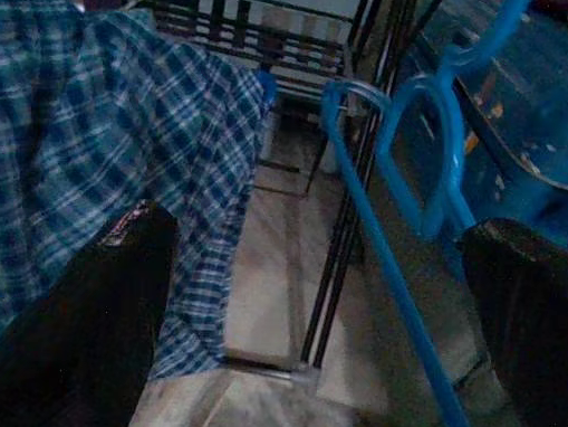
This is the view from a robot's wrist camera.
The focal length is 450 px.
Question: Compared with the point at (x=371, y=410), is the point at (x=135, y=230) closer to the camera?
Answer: Yes.

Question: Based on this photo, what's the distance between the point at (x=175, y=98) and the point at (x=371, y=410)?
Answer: Roughly 0.776 m.

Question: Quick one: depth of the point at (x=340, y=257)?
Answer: Roughly 0.814 m.

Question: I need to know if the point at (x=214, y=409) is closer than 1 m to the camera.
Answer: Yes.

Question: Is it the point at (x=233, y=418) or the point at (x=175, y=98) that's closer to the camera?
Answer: The point at (x=175, y=98).

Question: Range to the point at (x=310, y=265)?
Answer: Roughly 1.109 m.

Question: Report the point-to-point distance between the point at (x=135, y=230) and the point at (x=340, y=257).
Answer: Roughly 0.746 m.

